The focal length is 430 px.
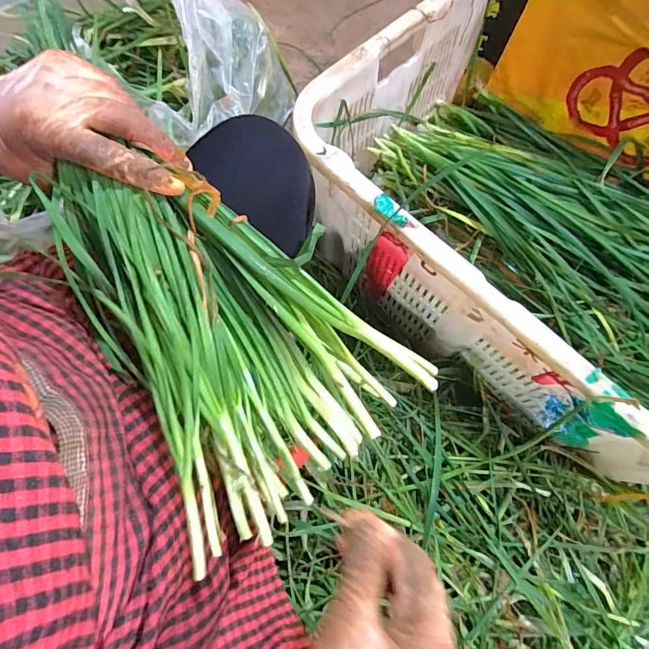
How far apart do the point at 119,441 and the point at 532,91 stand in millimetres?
839

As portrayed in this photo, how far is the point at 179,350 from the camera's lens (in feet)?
0.88

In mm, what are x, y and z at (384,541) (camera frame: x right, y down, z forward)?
(35, 127, 250)

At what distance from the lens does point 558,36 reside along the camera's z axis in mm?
654

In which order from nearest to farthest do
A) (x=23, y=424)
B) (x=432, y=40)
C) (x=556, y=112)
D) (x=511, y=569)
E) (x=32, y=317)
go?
(x=23, y=424), (x=32, y=317), (x=511, y=569), (x=432, y=40), (x=556, y=112)

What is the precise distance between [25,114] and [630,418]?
54.4cm

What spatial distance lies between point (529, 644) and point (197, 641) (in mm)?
468

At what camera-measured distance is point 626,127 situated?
2.227 feet

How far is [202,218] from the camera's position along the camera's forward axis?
0.966 ft

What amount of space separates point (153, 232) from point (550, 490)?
607mm

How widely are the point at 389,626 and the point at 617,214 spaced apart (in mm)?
663

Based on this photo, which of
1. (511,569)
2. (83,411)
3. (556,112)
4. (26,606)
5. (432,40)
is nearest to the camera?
(26,606)

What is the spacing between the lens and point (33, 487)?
17.4 centimetres

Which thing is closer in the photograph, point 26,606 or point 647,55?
point 26,606

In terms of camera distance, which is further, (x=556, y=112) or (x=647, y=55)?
(x=556, y=112)

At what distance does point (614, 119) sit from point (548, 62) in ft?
0.46

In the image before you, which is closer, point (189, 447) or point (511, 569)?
point (189, 447)

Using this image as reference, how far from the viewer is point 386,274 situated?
0.63 metres

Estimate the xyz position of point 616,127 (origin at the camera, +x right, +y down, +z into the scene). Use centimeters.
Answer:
(46.9, -31.7, 68.9)

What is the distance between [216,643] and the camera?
0.33m

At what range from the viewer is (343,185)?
0.50 m

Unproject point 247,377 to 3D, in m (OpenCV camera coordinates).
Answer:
(-0.053, 0.037, 0.298)

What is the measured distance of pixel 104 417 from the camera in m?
0.28
